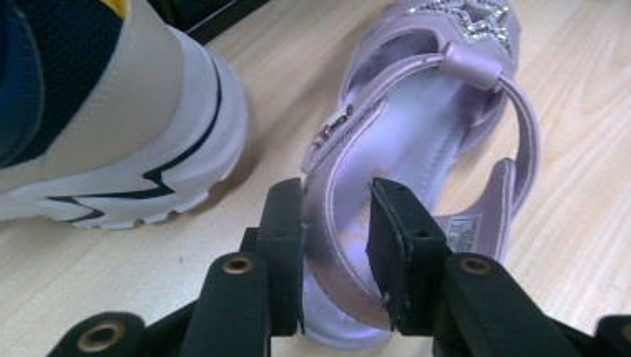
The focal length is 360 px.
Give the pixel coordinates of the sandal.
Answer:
(401, 135)

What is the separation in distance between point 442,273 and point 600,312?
125 millimetres

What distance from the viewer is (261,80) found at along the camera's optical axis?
182mm

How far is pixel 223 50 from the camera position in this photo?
0.187 m

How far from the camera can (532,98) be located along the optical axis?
0.193 metres

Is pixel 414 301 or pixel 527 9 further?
pixel 527 9

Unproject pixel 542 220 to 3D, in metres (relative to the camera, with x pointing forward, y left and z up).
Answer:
(0.166, -0.103, -0.019)

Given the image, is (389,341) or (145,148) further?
(389,341)

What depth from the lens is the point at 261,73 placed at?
0.603 ft

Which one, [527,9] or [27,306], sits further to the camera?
[527,9]

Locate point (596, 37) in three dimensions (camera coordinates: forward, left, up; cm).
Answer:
(21.4, -16.2, 8.1)

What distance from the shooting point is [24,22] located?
0.072m

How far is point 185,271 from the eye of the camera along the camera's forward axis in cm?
14.4

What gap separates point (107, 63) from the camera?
9.2 cm

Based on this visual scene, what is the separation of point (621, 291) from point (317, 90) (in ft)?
0.527

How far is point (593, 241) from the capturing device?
0.164 m
